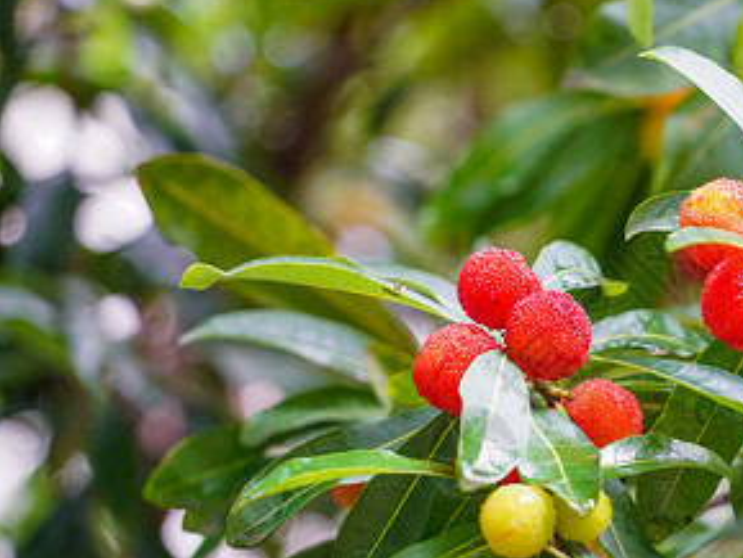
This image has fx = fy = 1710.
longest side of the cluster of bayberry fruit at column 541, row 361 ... 7.3 centimeters
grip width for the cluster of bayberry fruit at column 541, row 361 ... 4.4 centimeters
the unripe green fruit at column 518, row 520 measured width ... 1.8 centimeters
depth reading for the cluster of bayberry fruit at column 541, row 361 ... 41.3 centimeters
